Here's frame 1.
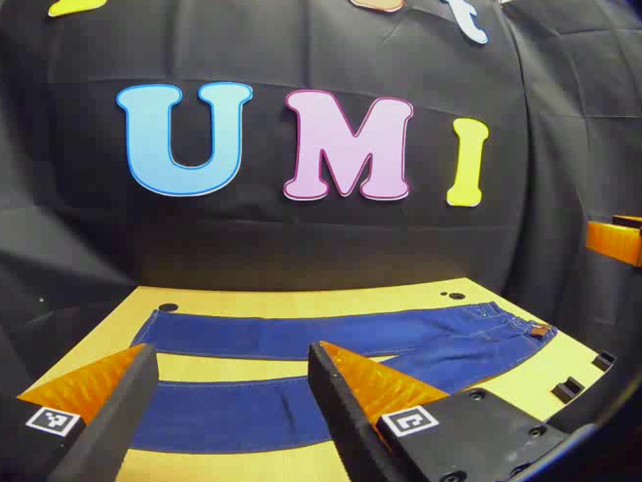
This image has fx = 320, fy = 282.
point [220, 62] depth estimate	65.6 centimeters
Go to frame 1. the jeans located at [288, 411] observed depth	44.1 centimeters
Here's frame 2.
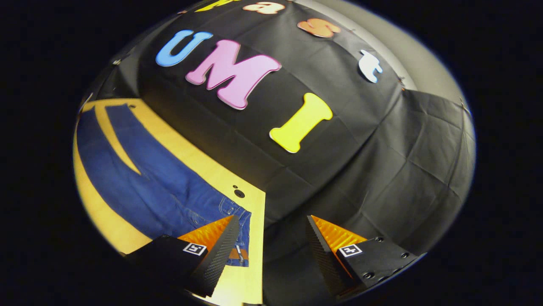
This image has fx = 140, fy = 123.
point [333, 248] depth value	6.8 centimeters
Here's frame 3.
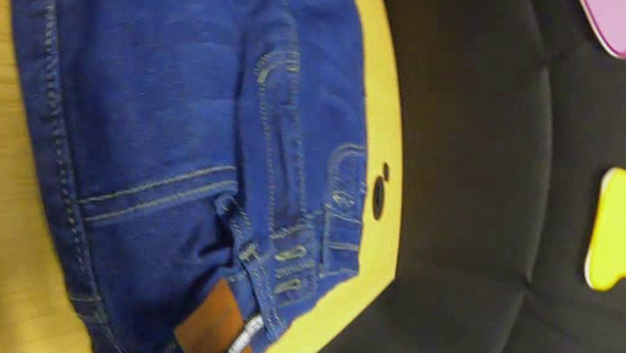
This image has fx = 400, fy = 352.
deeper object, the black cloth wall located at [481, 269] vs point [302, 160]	the black cloth wall located at [481, 269]
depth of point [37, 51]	9.6 centimeters
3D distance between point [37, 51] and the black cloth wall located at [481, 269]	59.8 centimeters
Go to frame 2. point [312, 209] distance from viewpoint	75.9 centimeters
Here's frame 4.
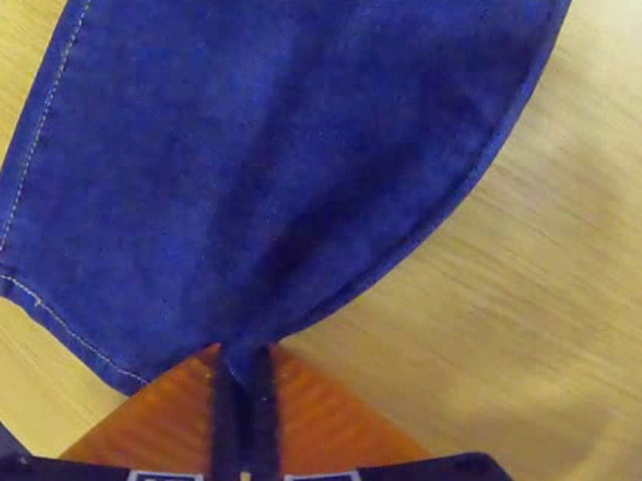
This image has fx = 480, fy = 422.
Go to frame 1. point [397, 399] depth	10.2 centimeters
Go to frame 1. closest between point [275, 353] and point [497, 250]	point [275, 353]
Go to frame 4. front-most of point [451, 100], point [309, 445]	point [309, 445]
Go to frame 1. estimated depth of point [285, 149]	78.3 centimeters
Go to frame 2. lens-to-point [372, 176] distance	60.1 centimeters
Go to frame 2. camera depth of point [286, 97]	52.1 centimeters
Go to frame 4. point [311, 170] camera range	13.4 centimeters
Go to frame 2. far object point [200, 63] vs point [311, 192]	point [311, 192]
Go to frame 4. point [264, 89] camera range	13.4 centimeters
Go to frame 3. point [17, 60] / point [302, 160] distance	18.0 centimeters
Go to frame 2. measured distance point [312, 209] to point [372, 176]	42.7 centimeters
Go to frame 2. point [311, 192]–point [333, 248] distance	77.0 centimeters
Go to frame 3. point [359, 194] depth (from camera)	37.2 centimeters
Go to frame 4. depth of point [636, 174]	10.8 centimeters
